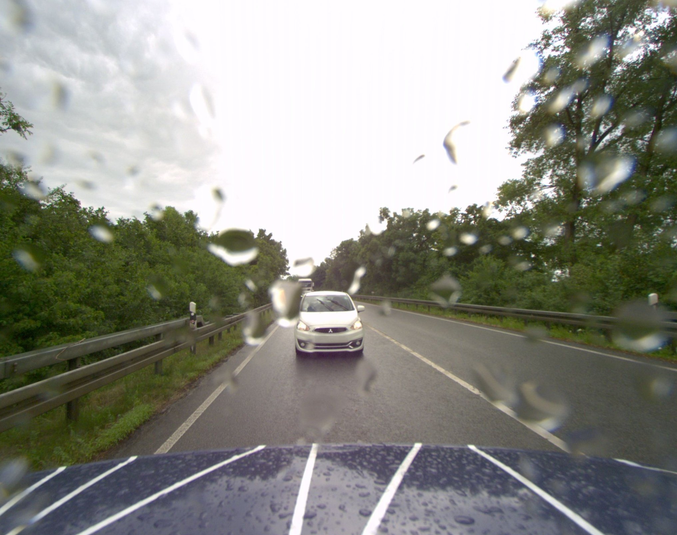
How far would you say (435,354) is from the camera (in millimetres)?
7426

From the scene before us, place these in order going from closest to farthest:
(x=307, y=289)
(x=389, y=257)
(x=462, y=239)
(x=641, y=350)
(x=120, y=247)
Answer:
(x=641, y=350) → (x=120, y=247) → (x=462, y=239) → (x=389, y=257) → (x=307, y=289)

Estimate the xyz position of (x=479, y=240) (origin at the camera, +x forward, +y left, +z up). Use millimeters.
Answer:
(21650, -9427, 1696)

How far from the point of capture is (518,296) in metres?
14.6

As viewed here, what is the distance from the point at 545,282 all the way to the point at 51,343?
56.4 ft

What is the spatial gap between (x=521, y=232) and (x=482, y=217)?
468 cm

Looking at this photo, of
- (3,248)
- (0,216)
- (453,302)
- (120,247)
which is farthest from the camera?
(453,302)

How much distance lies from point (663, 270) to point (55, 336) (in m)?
15.0

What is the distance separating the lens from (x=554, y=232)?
2765 cm

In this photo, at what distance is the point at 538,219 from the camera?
74.3 feet

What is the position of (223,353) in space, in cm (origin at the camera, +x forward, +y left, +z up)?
(745, 300, -222)

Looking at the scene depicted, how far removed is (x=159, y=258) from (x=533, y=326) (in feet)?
50.7

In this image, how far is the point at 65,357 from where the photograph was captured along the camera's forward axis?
3.77 meters

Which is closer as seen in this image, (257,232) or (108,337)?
(108,337)

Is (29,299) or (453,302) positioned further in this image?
(453,302)

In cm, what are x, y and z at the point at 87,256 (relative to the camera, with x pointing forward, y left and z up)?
(736, 648, 27)

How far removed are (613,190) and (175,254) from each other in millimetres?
27851

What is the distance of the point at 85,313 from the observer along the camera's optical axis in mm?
5878

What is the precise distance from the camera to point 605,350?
298 inches

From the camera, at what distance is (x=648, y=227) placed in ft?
68.2

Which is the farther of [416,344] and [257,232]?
[257,232]

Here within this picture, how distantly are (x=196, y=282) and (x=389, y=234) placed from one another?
24.1 metres

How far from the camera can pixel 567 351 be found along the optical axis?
7610 mm
